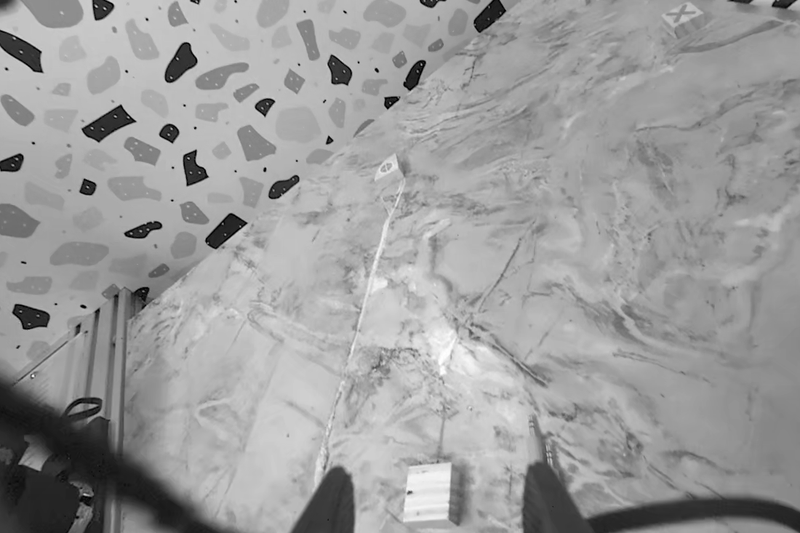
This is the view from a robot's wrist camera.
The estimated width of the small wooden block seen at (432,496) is 35 mm.
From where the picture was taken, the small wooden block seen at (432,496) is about 290 mm away.
